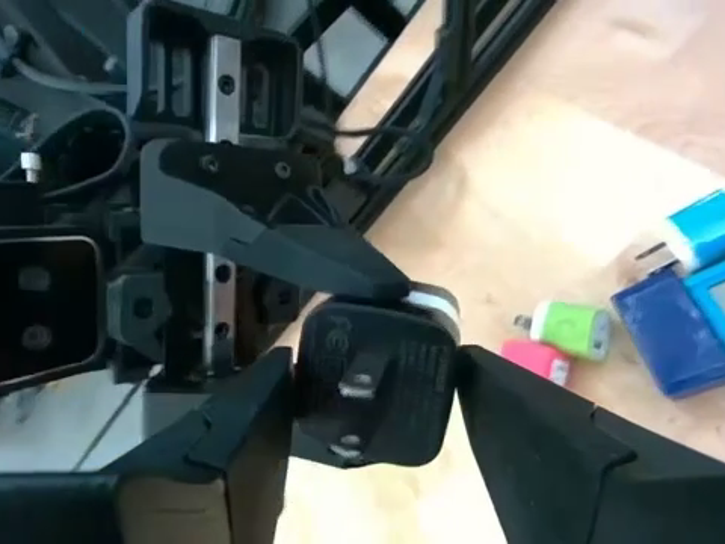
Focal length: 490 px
> Estimate the distance from the camera to the spot at pixel [76, 351]. Report lengths in centimetres. A rough figure will do. Tell me briefly.
About 15cm from the camera.
> What's the z-distance of the spot at pixel [552, 129] from the camera? Report lengths in centimetres. A rough figure will do. Tell me briefly.
It's 38cm away.
> Compute the depth of the black plug adapter near [372, 377] in camera coordinates. Report lengths in centimetres. A rough figure will do. Tell me briefly.
About 10cm from the camera.
> The black plug adapter near [372, 377] is how far from the spot at pixel [317, 496]? Report lengths in centimetres. A rough figure will do. Tell me briefly.
Straight line: 36cm.
> Tell me the distance from the camera to the spot at pixel [330, 227]. Report lengths in centimetres. A rough figure will do. Tell me briefly.
Depth: 13cm.
> I want to know how far the spot at pixel [259, 309] is from the camera. Report lengths in centimetres. A rough figure will do. Tell me briefly.
Around 18cm.
